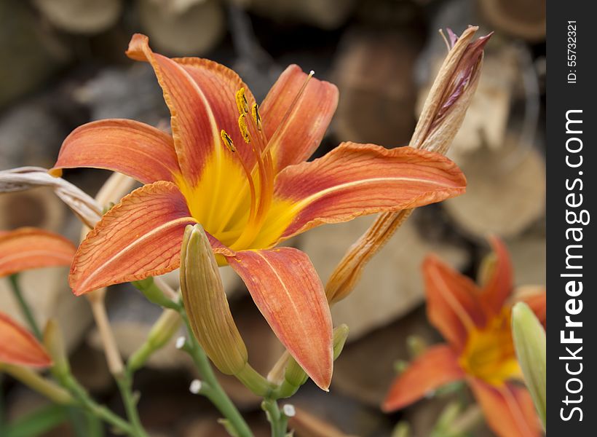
Input: Would the red-veined petal at 360,185 go between two walls 1.8 in apart?
a. No
b. Yes
Output: b
Input: Need to know how long the withered flower at 424,138 is before moving on.
a. 2 in
b. 3 in
Output: b
Input: Find the depth of the withered flower at 424,138.
a. 20 in
b. 3 in
c. 11 in
d. 6 in
Output: c
